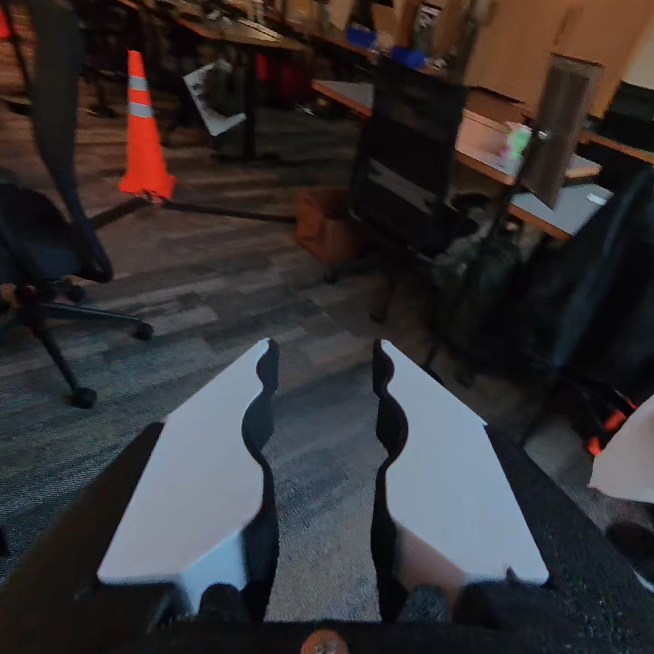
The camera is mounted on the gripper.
In this image, the depth of pixel (x=339, y=64) is roughly four hundred ninety-three centimetres.
From the look of it, pixel (x=640, y=262) is one hundred three centimetres from the camera.
Between pixel (x=292, y=326) and pixel (x=20, y=144), the one that comes first in depth is pixel (x=292, y=326).
Pixel (x=342, y=130) has a depth from the camera of four hundred eighty-nine centimetres.
Checking pixel (x=577, y=151) against pixel (x=246, y=234), the farther from the camera turns out to be pixel (x=577, y=151).
The 3D distance between pixel (x=292, y=326) and pixel (x=339, y=64) comes to four hundred seventeen centimetres.
